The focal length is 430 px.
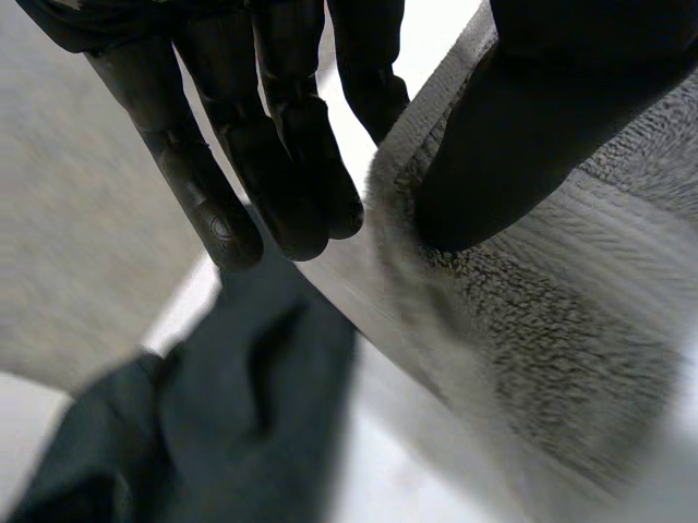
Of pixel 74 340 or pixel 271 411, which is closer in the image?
pixel 271 411

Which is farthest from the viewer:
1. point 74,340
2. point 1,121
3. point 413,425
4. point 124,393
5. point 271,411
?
point 74,340

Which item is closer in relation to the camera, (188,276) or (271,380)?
(271,380)

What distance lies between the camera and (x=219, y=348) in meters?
0.364

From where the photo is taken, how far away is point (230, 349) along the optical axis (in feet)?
1.109

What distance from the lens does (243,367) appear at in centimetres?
29.8

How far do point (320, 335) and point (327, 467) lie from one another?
3.54 inches

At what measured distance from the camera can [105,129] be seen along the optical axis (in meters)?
0.602

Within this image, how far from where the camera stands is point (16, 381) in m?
0.596

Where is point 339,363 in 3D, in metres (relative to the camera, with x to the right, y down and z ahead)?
(-0.007, 0.066, 0.288)

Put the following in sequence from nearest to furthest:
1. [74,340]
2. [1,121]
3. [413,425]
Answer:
[413,425] → [1,121] → [74,340]

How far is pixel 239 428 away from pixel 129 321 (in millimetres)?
482

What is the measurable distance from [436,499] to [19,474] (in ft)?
1.899

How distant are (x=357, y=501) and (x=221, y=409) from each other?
0.119 metres

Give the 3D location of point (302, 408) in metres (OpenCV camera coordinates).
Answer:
(-0.030, 0.091, 0.271)

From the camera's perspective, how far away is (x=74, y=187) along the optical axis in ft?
1.964

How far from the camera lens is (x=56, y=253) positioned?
1.980ft

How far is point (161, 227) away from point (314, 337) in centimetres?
46.3

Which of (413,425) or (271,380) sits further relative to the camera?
(271,380)

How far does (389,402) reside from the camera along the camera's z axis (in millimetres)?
250

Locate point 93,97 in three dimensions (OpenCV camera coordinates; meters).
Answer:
(-0.356, -0.233, 0.588)

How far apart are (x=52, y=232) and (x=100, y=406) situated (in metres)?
0.352

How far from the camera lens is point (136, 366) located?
0.394m
